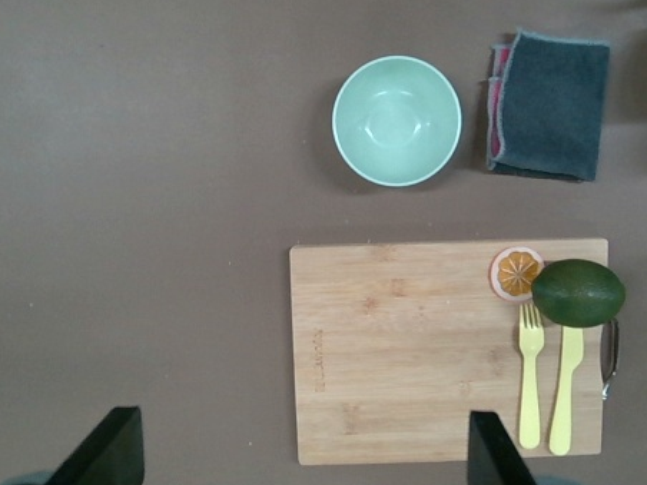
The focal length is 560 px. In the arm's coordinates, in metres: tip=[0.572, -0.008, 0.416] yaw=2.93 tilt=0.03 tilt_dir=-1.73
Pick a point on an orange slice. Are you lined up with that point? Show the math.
Orange slice: pixel (517, 266)
Spot straight below the gripper: (333, 247)
Error right in the image ~ 0.188 m
Error up in the image ~ -0.022 m
Image right, in the arm's axes = (cos(yaw), sin(yaw)) = (cos(2.93), sin(2.93)) = (-0.978, 0.210)
Image up, in the arm's axes = (-sin(yaw), cos(yaw)) = (-0.210, -0.978)
Move = error right * image right + error up * image up = 0.188 * (-0.978, 0.210) + (-0.022) * (-0.210, -0.978) = (-0.179, 0.061) m
Target = tip + move = (0.572, -0.008) + (-0.179, 0.061) = (0.393, 0.053) m
Distance to move = sqrt((-0.179)**2 + 0.061**2) = 0.189 m
Lined up (within 0.02 m)? 0.189 >= 0.02, so no
